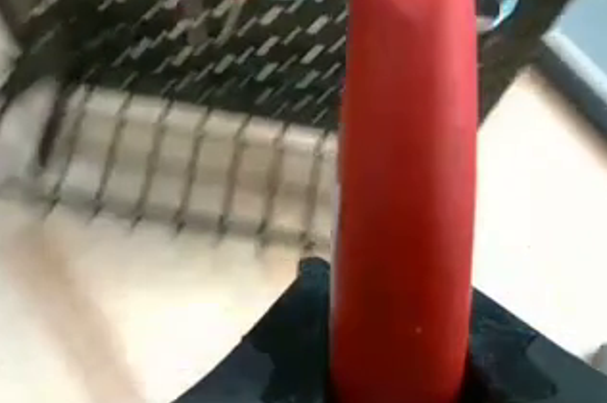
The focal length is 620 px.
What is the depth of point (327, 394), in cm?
6.7
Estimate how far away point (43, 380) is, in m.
0.369
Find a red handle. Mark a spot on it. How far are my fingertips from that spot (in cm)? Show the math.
Where the fingertips would meet: at (371, 284), depth ≈ 10.9 cm
Red handle: at (400, 317), depth ≈ 6.4 cm
Ahead = object depth - fingertip depth = 6.4 - 10.9 = -4.5 cm
Right of the fingertips ≈ -0.1 cm
Down from the fingertips ≈ -0.4 cm
Distance = √(ahead² + right² + down²) = √((-4.5)² + (-0.1)² + (-0.4)²) = 4.5 cm
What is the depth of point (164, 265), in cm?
40.5
